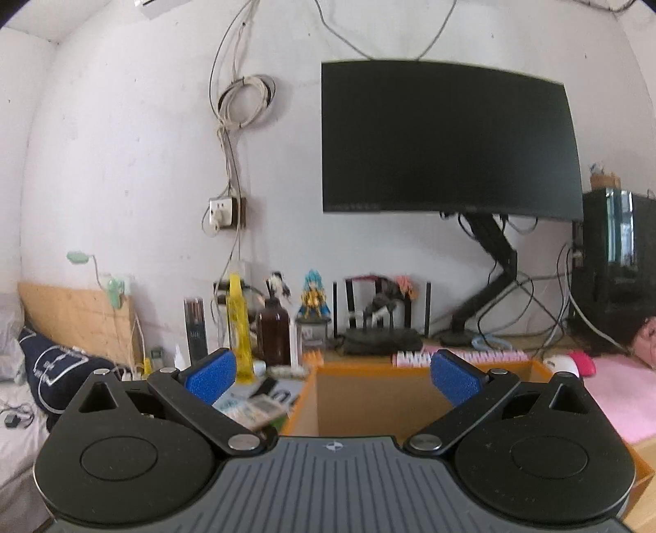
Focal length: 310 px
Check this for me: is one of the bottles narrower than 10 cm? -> Yes.
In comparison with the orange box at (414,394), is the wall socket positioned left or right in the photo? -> left
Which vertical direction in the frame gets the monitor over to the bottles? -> down
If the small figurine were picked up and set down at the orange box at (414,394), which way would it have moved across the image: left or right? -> right
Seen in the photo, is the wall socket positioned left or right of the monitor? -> left
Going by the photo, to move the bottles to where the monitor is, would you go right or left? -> right
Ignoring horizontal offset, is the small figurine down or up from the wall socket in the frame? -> down
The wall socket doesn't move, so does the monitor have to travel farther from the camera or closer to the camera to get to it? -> farther
